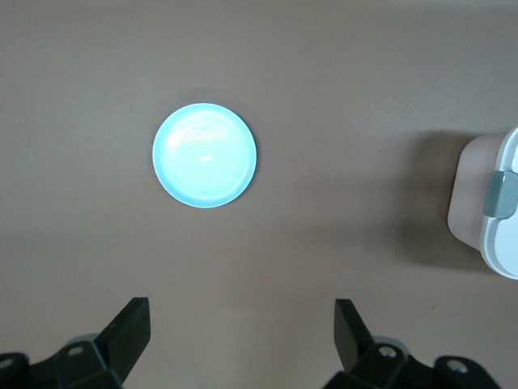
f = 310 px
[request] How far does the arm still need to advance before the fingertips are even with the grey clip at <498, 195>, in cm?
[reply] 26.7 cm
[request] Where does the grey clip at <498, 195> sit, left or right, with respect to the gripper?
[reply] right
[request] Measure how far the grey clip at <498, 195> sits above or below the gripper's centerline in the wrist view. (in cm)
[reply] up by 4.2 cm
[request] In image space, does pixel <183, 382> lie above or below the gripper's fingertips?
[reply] below
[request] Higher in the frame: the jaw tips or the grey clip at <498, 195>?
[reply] the grey clip at <498, 195>
